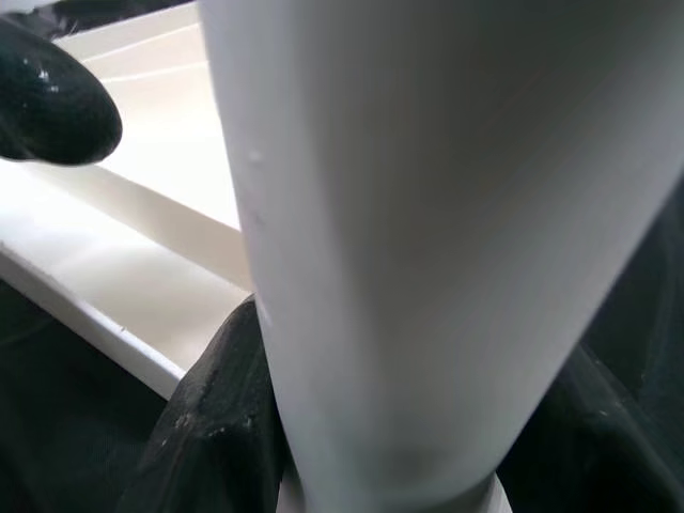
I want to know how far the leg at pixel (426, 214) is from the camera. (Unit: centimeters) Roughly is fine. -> ~5 centimeters
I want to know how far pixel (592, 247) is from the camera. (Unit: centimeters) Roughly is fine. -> ~6 centimeters
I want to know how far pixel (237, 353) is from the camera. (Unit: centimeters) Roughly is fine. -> ~6 centimeters
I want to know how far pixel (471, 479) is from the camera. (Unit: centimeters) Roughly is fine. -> ~6 centimeters
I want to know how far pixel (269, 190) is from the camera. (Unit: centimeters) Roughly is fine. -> ~6 centimeters
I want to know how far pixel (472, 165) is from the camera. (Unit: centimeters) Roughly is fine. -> ~5 centimeters
